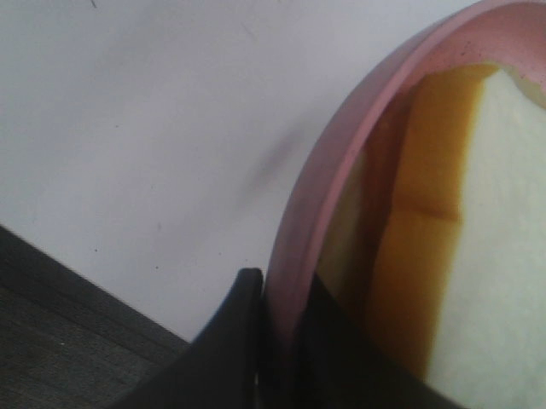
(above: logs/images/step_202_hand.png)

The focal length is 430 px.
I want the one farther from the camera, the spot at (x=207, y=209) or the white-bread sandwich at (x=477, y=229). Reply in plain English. the spot at (x=207, y=209)
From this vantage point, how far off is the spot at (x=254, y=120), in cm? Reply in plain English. Approximately 26.8 cm.
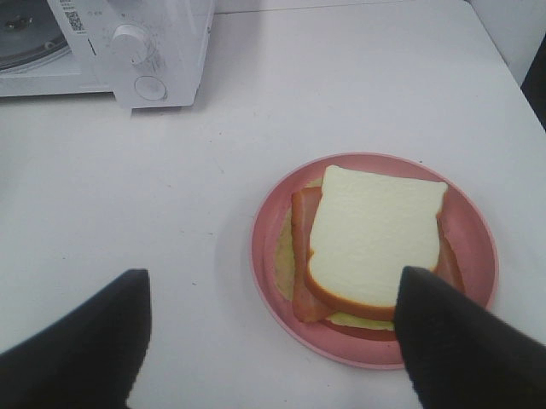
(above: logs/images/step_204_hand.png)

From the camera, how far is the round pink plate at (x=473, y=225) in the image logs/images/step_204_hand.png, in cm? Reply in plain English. 38.4 cm, roughly.
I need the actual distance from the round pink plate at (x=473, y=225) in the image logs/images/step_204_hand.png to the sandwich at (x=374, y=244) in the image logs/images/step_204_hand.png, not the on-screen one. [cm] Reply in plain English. About 10.6 cm.
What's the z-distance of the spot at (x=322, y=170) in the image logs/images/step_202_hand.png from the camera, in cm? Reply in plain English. I'd estimate 10.3 cm.
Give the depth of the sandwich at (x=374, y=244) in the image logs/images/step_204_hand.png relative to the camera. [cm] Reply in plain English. About 34.3 cm.
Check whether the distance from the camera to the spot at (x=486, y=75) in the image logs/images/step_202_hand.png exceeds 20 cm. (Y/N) N
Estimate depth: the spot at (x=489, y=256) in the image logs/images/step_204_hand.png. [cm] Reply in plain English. 36.4 cm from the camera.
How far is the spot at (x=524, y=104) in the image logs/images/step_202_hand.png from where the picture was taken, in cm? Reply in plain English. The depth is 13.2 cm.
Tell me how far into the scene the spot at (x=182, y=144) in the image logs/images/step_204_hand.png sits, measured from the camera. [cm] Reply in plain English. Looks like 50.9 cm.
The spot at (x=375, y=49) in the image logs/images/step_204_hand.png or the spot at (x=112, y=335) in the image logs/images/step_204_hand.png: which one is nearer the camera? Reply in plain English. Closer: the spot at (x=112, y=335) in the image logs/images/step_204_hand.png
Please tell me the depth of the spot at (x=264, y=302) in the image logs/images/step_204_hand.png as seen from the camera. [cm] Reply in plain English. About 34.2 cm from the camera.
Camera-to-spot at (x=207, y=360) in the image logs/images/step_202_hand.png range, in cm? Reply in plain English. Maybe 7.3 cm.
